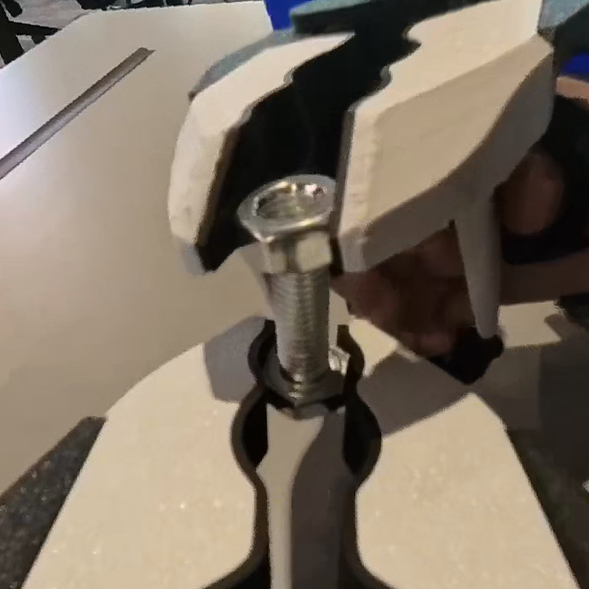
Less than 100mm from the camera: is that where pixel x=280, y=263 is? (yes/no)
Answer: Yes.
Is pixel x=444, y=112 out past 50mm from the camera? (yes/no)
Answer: Yes.
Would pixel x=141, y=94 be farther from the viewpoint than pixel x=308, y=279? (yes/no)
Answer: Yes.
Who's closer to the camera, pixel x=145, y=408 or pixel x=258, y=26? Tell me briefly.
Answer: pixel x=145, y=408
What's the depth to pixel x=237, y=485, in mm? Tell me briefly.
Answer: Looks like 80mm.
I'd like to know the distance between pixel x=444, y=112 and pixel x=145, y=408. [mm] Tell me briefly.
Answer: The distance is about 66mm.
